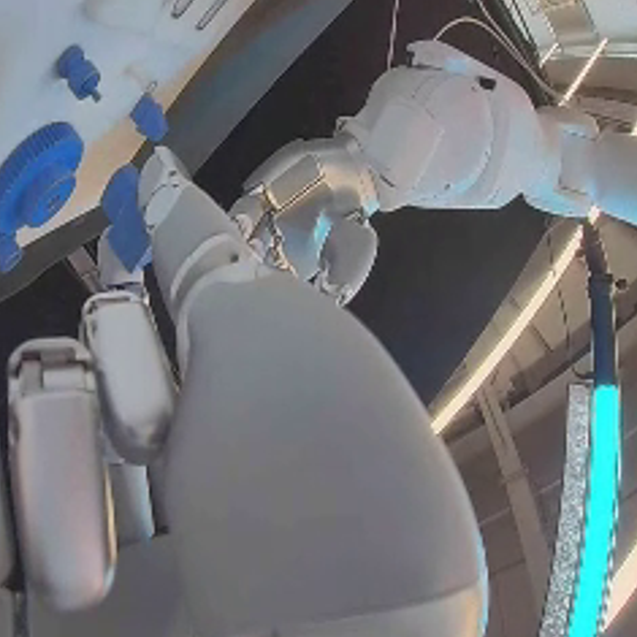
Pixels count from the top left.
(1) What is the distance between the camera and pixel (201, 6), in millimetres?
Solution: About 175 mm from the camera.
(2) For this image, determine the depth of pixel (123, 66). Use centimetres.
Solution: I'd estimate 17 cm.
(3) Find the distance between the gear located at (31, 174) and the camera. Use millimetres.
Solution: About 137 mm from the camera.
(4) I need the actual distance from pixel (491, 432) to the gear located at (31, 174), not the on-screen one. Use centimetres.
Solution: About 304 cm.
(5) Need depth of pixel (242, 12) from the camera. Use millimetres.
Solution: 240 mm or so.
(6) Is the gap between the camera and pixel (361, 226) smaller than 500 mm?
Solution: yep
